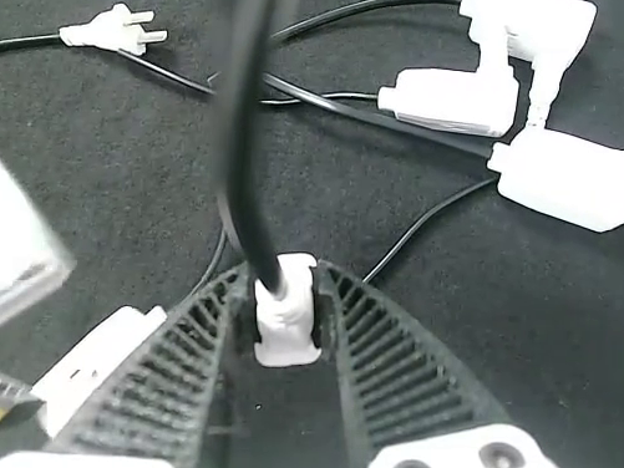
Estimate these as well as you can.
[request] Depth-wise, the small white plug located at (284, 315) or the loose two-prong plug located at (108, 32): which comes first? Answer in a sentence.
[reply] Of the small white plug located at (284, 315) and the loose two-prong plug located at (108, 32), the camera is closer to the small white plug.
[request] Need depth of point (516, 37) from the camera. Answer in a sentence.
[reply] Point (516, 37) has a depth from the camera of 24.1 centimeters.
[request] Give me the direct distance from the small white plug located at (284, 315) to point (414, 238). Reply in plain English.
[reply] Straight-line distance, the small white plug located at (284, 315) to point (414, 238): 12.1 centimeters.
